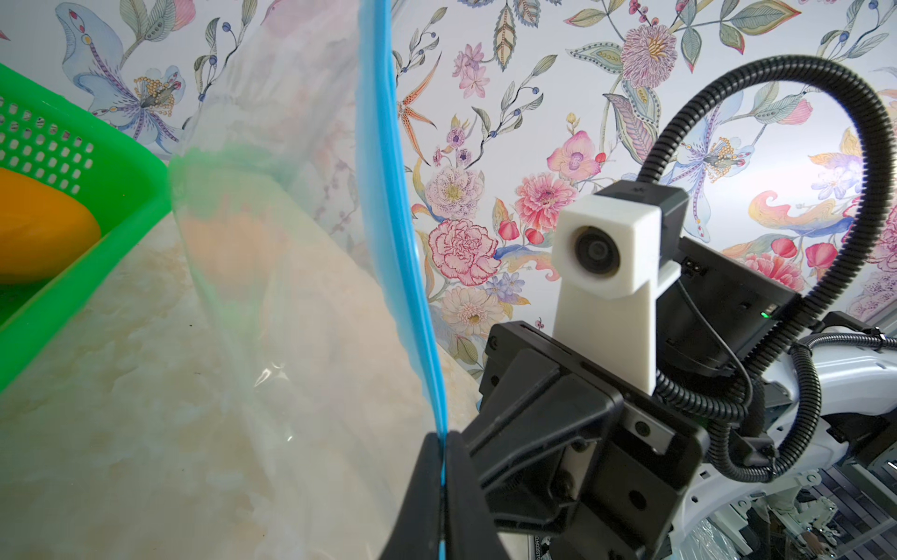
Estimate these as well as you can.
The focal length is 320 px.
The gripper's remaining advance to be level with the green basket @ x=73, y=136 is 217 mm.
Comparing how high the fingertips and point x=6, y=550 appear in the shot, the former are higher.
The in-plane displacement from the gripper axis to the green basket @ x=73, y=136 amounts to 307 mm to the left and 65 mm up.
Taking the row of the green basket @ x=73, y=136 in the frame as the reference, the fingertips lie below it.
